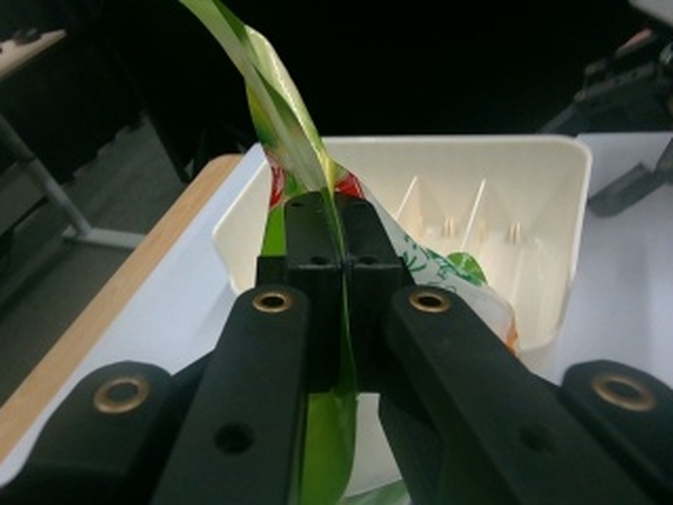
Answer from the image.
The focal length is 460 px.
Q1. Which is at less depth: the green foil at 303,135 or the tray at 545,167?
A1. The green foil is nearer the lens.

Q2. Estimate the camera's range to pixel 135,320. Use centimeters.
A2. Around 42.3 centimeters.

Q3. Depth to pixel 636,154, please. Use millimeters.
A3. 423 millimeters from the camera.

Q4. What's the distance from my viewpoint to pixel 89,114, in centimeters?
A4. About 235.9 centimeters from the camera.

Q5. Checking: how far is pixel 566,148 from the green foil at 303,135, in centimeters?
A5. My estimate is 25.1 centimeters.

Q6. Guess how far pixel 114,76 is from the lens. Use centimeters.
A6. I'd estimate 249.0 centimeters.

